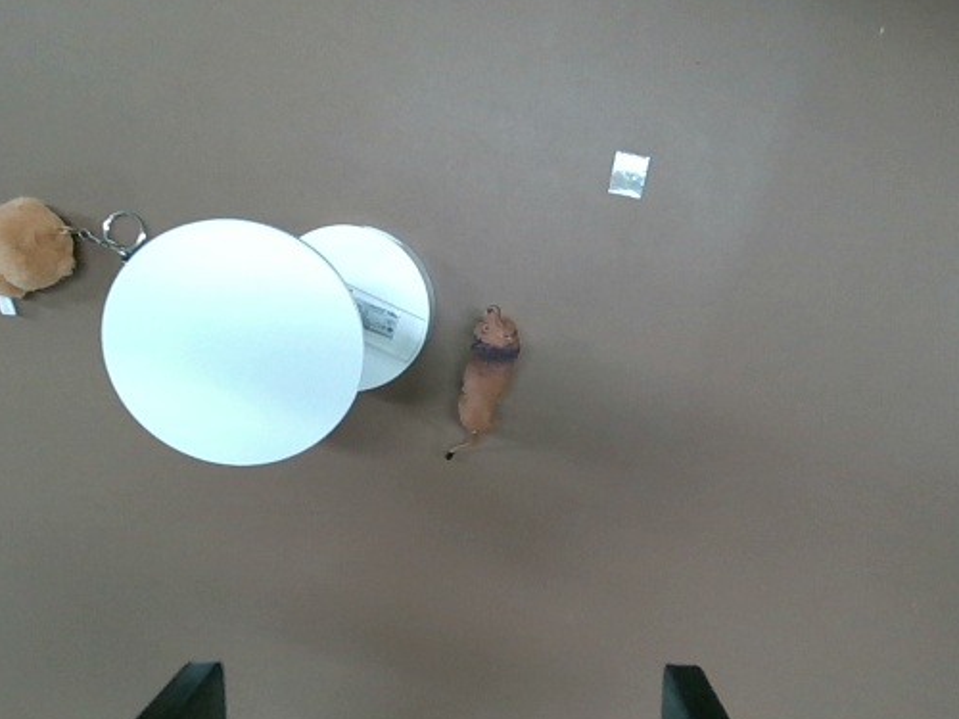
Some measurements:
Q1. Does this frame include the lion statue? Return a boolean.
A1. true

